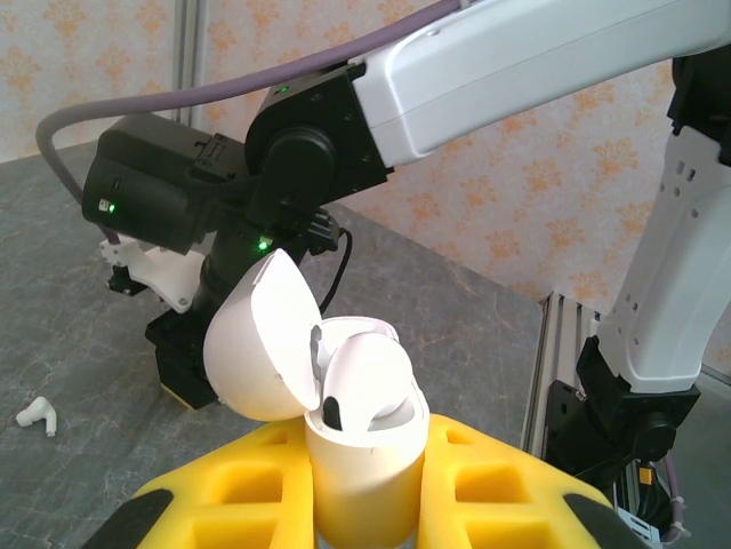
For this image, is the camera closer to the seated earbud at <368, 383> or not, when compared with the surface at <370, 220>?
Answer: yes
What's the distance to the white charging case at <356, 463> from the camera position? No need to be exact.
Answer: 68 mm
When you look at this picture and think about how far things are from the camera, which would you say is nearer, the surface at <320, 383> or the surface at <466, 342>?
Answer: the surface at <320, 383>
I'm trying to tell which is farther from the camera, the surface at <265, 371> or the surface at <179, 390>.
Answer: the surface at <179, 390>
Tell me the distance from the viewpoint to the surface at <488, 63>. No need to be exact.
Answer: 204 mm
